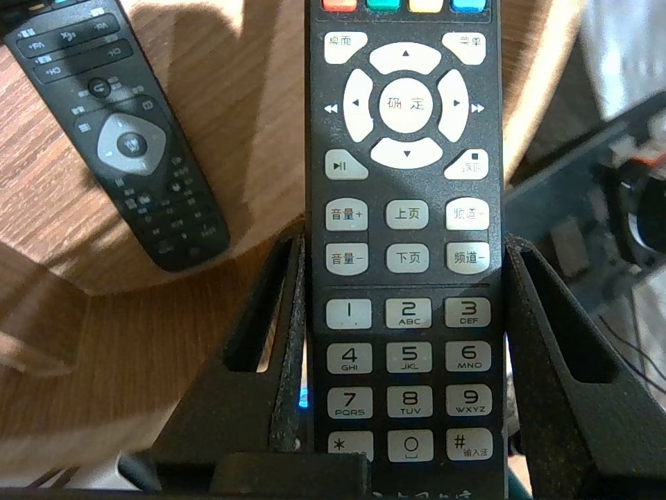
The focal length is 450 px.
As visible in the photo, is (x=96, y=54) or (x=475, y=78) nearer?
(x=475, y=78)

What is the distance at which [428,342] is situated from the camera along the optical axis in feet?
0.29

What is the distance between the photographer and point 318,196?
9.2cm

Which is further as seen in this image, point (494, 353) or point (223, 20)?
point (223, 20)

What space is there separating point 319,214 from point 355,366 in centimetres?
3.1

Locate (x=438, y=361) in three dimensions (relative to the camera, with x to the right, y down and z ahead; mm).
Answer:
(21, 22, 89)

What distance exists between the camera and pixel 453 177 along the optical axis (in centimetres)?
9.0

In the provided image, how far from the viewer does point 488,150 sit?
8.8 centimetres

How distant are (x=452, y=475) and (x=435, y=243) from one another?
4.6 cm

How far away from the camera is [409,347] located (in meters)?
0.09

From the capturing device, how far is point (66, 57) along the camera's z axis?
0.703ft

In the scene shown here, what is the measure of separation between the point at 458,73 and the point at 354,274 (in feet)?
0.14

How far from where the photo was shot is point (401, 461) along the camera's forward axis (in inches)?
3.42

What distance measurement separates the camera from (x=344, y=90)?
9.1 centimetres

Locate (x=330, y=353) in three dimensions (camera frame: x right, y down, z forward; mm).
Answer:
(0, 20, 90)

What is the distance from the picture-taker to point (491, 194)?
89 millimetres

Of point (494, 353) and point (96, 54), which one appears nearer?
point (494, 353)

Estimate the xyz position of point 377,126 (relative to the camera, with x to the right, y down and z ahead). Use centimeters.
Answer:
(0.9, -2.5, 9.1)
